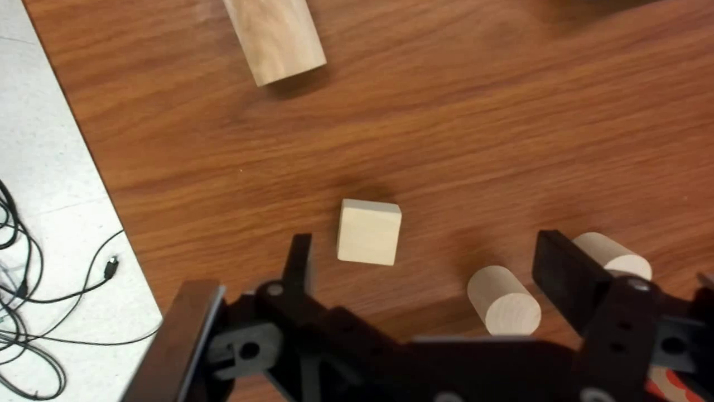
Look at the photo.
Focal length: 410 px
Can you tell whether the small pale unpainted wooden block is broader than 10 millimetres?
yes
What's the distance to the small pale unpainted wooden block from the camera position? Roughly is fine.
Its depth is about 206 millimetres.
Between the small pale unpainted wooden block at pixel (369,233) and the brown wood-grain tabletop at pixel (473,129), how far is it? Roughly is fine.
The distance is about 75 millimetres.
